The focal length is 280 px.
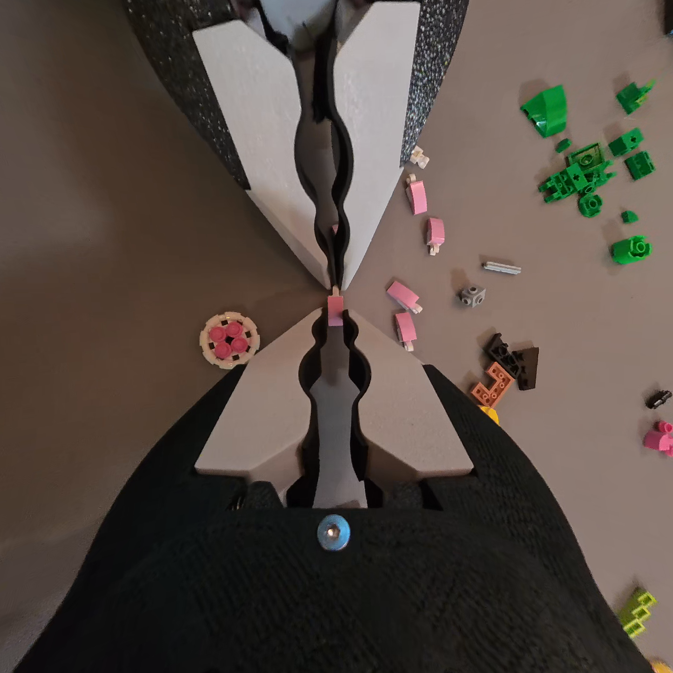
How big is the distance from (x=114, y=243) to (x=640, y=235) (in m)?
0.323

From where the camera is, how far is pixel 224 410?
0.079m

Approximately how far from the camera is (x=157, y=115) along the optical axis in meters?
0.148

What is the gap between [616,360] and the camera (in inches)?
7.23

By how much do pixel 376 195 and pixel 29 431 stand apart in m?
0.188

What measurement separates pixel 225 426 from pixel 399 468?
45mm

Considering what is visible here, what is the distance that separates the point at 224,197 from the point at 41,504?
17.1 centimetres

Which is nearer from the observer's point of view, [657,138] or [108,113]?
[108,113]

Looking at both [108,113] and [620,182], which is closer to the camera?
[108,113]

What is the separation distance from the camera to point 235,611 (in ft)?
0.136

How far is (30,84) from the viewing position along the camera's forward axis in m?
0.139

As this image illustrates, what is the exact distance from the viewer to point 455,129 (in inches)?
6.89

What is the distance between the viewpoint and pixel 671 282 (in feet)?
0.637

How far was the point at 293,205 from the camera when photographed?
0.110 m

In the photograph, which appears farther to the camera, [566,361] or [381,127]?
[566,361]

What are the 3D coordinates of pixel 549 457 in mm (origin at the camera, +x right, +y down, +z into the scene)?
(130, 74, 172)

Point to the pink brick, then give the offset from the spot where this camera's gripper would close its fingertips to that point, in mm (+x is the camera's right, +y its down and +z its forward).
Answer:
[334,309], offset (-1, -1, -4)

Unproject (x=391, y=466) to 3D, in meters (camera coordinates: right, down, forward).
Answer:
(0.013, 0.031, 0.067)
